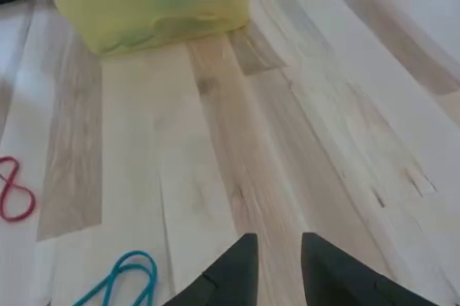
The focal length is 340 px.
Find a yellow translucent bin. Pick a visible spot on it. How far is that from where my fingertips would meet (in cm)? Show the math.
Where the fingertips would meet: at (281, 245), depth ≈ 10.9 cm
Yellow translucent bin: at (121, 26), depth ≈ 32.6 cm
Ahead = object depth - fingertip depth = 32.6 - 10.9 = 21.7 cm
Right of the fingertips ≈ -13.5 cm
Down from the fingertips ≈ -17.7 cm
Straight-line distance = √(ahead² + right² + down²) = √(21.7² + (-13.5)² + (-17.7)²) = 31.1 cm
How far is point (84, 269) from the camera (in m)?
0.212
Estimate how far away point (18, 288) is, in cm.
20.9
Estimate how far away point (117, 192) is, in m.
0.244
